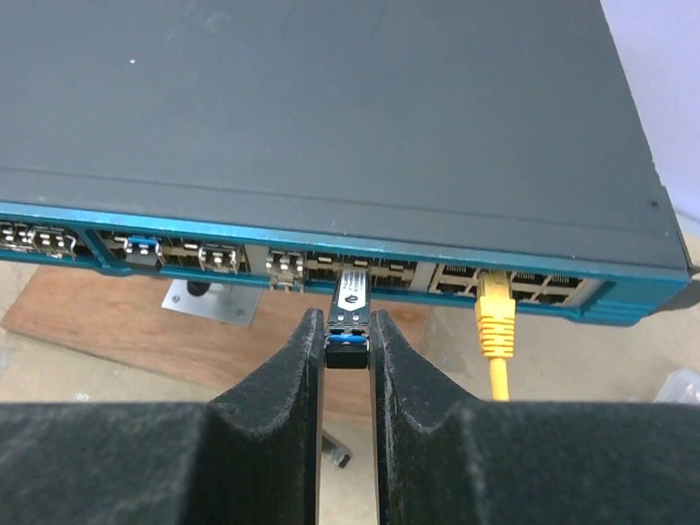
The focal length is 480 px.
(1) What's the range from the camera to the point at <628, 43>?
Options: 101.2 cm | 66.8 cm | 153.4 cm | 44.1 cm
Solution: 44.1 cm
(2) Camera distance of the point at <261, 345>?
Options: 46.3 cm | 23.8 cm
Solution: 46.3 cm
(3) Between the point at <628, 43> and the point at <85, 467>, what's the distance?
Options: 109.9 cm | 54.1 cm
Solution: 54.1 cm
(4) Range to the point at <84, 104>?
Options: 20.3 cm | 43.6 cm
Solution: 20.3 cm
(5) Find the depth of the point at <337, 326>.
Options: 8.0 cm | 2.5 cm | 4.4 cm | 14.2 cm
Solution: 14.2 cm
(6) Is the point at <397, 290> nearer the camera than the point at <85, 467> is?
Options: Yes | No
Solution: No
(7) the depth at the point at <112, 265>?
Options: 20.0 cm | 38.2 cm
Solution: 20.0 cm
